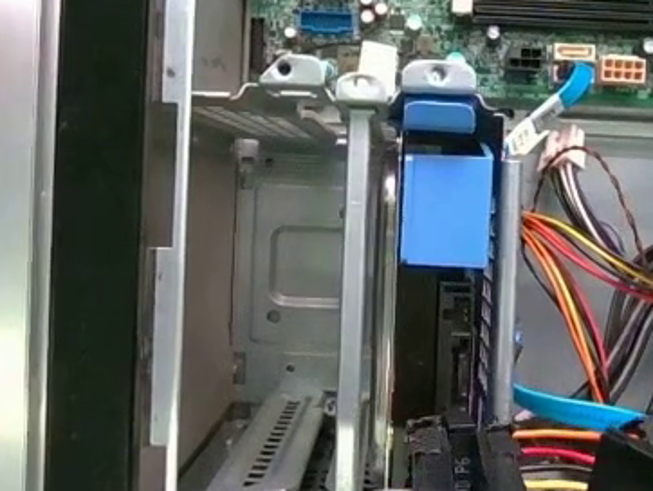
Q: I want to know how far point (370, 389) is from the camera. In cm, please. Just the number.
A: 18.0
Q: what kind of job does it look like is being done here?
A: working inside a desktop computer
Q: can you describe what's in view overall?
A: it's the inside of an open computer case, with metal drive bays in the middle and a bright blue plastic piece in one of them. part of a green circuit board with connectors runs along the top. on the right there are bundles of orange, red, yellow and black wires plus some blue cable.
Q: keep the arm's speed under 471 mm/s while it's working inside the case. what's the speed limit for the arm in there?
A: 471 mm/s
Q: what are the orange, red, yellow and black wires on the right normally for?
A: they normally carry power from the power supply to the computer's parts.
